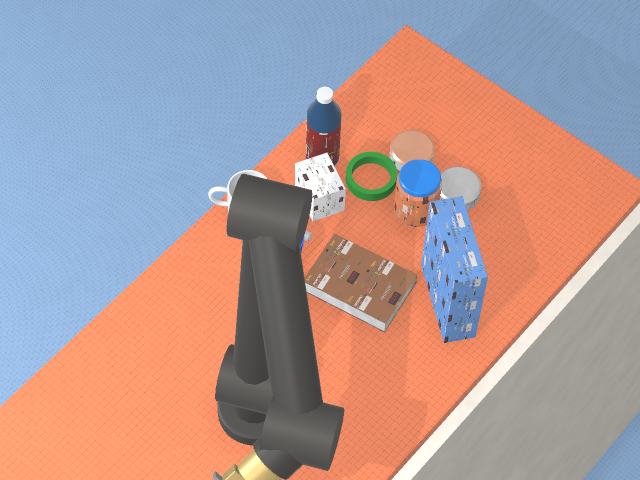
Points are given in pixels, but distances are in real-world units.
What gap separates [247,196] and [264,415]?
50.8cm

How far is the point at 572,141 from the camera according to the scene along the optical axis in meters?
3.257

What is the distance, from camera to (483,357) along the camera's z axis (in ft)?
9.852

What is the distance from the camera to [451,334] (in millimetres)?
2993

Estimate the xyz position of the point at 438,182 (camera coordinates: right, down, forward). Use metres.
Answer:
(0.217, -0.105, 3.062)

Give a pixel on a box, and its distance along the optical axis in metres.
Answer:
(453, 269), 2.846 metres

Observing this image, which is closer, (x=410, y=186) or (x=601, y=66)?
(x=410, y=186)

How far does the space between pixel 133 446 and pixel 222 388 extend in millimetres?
220

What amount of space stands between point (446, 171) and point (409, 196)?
0.140 meters

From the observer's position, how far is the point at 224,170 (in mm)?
4084

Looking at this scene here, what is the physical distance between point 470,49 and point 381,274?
1390 mm

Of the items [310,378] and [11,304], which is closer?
[310,378]

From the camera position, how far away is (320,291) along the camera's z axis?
303.8 centimetres

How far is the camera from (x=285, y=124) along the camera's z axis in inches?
163.78

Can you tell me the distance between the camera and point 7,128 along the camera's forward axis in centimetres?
413.6

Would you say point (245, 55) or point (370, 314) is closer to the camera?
point (370, 314)

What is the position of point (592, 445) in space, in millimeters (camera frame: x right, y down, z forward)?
(568, 428, 3484)

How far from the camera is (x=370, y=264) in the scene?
10.044ft
